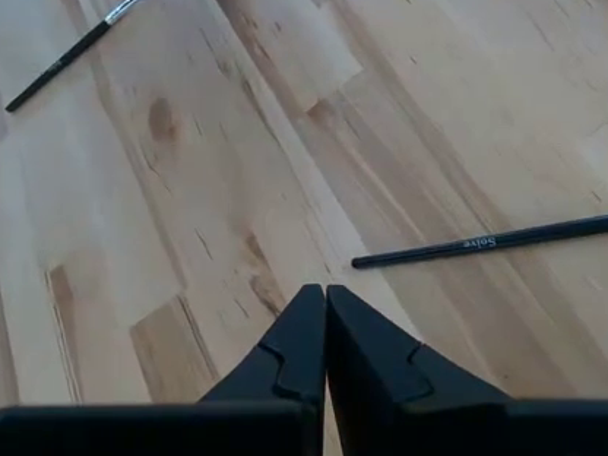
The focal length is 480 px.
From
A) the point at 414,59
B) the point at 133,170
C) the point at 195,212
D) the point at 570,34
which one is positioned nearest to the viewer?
the point at 570,34

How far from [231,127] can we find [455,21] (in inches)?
4.78

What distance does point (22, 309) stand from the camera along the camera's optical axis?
29.1cm

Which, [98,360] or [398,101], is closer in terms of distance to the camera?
[398,101]

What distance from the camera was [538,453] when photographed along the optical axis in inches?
1.45

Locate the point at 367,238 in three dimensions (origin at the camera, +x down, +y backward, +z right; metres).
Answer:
(0.005, -0.210, 0.028)

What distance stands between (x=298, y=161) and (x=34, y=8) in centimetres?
28.9

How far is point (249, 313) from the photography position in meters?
0.225

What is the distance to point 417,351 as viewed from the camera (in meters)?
0.074

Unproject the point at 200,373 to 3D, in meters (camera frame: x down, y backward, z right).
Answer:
(0.070, -0.228, -0.050)

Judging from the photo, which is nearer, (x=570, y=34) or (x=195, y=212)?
(x=570, y=34)

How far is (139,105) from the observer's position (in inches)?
11.41

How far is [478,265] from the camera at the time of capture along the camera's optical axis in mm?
189

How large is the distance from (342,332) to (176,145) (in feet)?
0.696

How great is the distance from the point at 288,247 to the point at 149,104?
0.136 m

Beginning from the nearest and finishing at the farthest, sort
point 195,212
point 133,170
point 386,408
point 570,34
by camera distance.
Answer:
point 386,408 → point 570,34 → point 195,212 → point 133,170

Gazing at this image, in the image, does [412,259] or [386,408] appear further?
[412,259]

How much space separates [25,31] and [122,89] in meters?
0.139

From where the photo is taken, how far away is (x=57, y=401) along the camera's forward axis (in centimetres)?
26.1

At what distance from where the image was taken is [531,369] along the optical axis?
174mm

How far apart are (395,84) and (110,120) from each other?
0.599 feet

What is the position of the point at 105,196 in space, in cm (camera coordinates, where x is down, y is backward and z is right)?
(-1.9, -28.4, -12.0)

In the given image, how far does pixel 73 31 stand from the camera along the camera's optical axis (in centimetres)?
33.8
